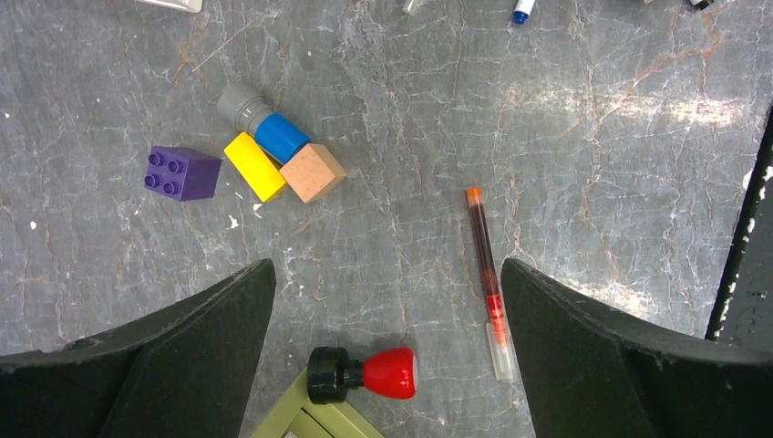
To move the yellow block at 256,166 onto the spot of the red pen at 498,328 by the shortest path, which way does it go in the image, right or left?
right
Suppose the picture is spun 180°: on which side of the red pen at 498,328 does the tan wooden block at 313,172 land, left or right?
right
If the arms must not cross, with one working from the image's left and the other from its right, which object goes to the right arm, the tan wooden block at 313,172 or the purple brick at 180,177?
the tan wooden block
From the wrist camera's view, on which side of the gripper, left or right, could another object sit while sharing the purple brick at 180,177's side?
left
